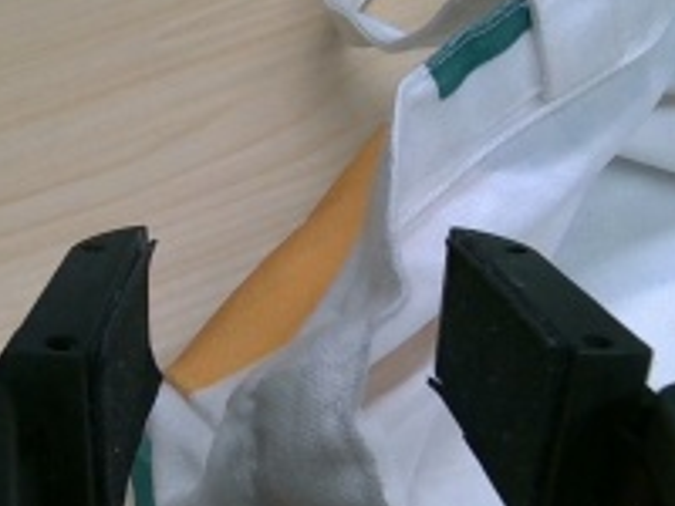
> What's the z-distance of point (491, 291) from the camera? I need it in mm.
98
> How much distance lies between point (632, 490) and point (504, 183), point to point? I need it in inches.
4.4
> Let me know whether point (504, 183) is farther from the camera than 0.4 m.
no
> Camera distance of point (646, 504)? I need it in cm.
7.8
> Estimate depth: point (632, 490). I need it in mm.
81
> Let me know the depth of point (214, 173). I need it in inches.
10.3
